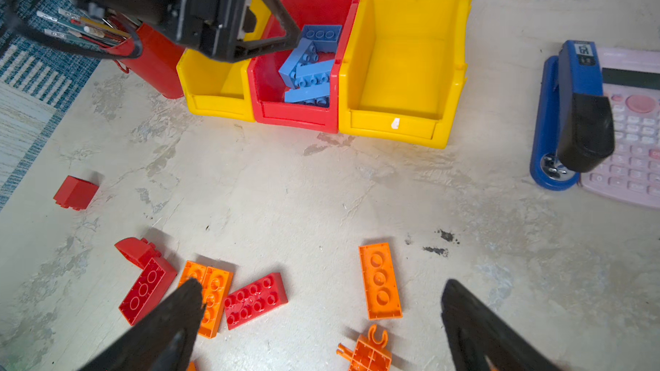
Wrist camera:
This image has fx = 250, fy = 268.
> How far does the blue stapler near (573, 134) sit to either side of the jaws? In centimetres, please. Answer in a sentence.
The off-center distance of the blue stapler near (573, 134) from the gripper centerline is 22 cm right.
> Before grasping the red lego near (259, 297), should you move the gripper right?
nope
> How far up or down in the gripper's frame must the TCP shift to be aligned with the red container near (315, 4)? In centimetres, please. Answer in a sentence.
The up/down move of the end effector in its own frame that lines it up with the red container near (315, 4) is 11 cm up.
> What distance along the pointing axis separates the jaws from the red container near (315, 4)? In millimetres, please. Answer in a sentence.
In the gripper's forward direction, the gap from the tips to the red container near (315, 4) measures 344 mm.
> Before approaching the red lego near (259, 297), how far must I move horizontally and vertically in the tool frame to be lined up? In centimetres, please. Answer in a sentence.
To line the gripper up with the red lego near (259, 297) in its own frame, it should move 7 cm left and 16 cm down.
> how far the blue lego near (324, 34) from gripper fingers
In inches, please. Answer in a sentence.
Right now, the blue lego near (324, 34) is 14 in from the gripper tips.
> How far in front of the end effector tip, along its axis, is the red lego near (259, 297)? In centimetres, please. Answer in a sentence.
Measured along the approach axis, the fingertips are short of the red lego near (259, 297) by 11 cm.
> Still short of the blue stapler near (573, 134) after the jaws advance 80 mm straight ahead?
yep
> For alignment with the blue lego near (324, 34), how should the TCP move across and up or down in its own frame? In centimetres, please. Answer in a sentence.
The alignment correction needed for the blue lego near (324, 34) in the gripper's own frame is 1 cm right and 8 cm up.
